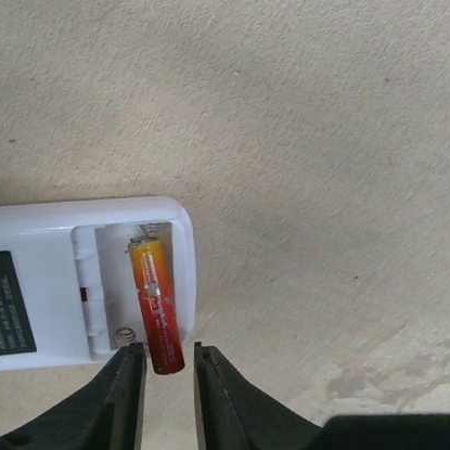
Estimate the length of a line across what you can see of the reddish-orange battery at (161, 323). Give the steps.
Real span ≈ 4.3 cm
Endpoints: (144, 239), (172, 374)
Apparent span = √((172 - 144)² + (374 - 239)²) = 138 px
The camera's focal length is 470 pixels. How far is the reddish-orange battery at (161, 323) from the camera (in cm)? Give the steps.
Distance = focal length · real span / apparent span = 470 · 4.3 / 138 = 14.6 cm
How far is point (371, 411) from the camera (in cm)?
19.9
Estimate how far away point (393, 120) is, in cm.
13.9
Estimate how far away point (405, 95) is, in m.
0.136
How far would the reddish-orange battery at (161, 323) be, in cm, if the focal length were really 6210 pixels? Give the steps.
Distance = focal length · real span / apparent span = 6210 · 4.3 / 138 = 193.5 cm
